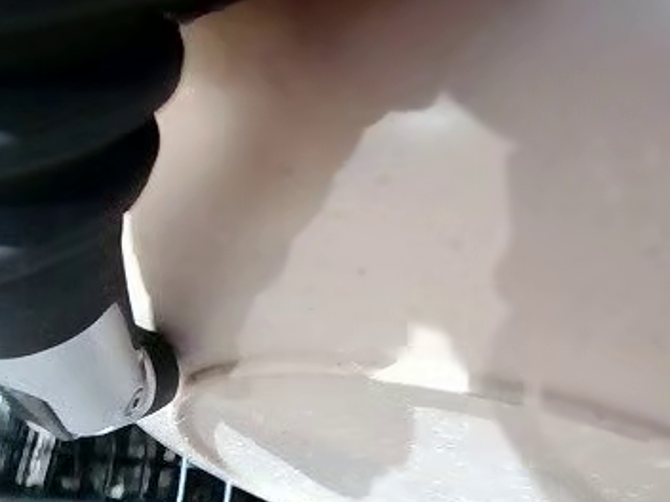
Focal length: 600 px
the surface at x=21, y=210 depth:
5.8cm.
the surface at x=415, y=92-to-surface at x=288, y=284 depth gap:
2.1cm.
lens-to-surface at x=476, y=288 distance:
9.5cm.
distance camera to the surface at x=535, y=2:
7.7cm.
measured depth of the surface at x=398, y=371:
10.2cm.
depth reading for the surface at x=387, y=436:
12.5cm.
